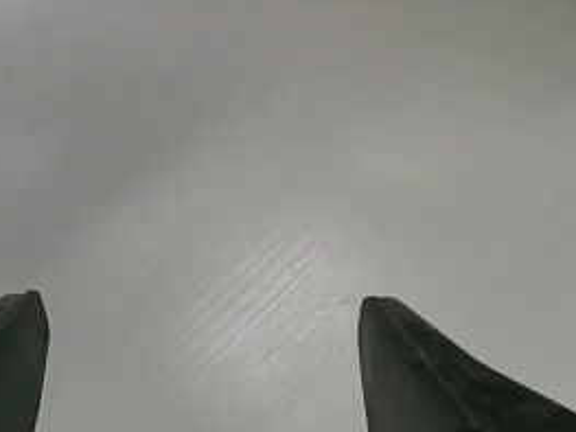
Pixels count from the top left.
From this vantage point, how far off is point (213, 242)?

~29.2 cm

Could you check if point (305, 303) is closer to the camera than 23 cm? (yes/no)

No

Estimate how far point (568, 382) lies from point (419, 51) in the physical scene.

~14.8 cm

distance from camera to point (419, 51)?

~33.5 cm

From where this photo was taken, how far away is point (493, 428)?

~8.9 cm

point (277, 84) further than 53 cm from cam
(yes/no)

No

